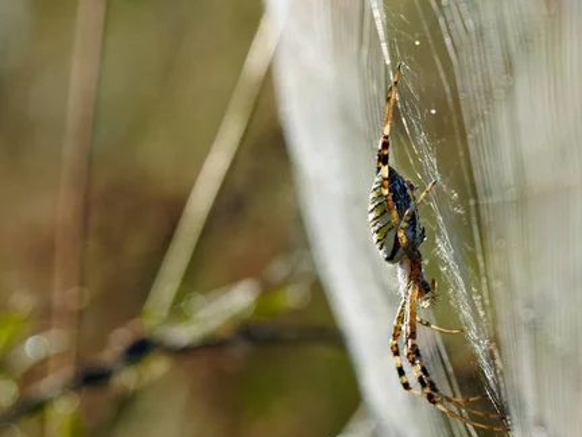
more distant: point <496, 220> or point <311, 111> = point <311, 111>
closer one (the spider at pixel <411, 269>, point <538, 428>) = point <538, 428>
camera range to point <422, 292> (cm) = 18
